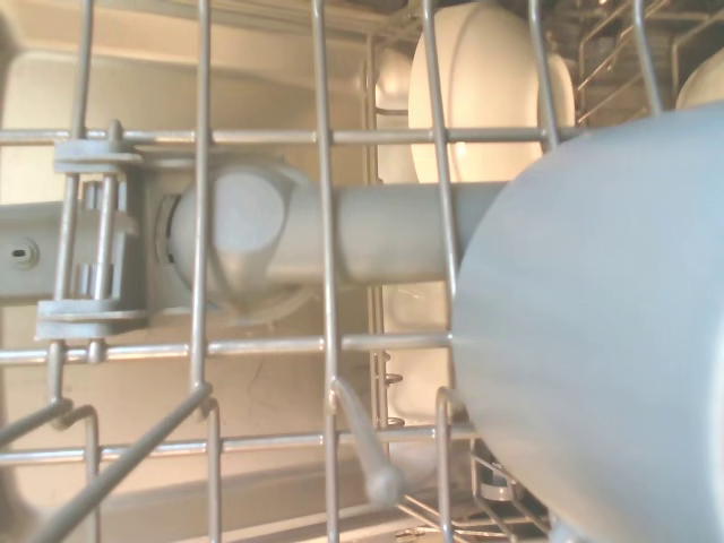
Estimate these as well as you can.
distance from camera to the surface at (351, 37) (centimeters)?

48.2

I need to know which is nearer the camera, the surface at (272, 108) or the surface at (434, 111).

surface at (434, 111)

Please tell me the depth of the surface at (487, 156) as seen from the camera. [centimeters]

42.1

What's the z-distance of the surface at (241, 445) from the camera (centimeters)?

17.8

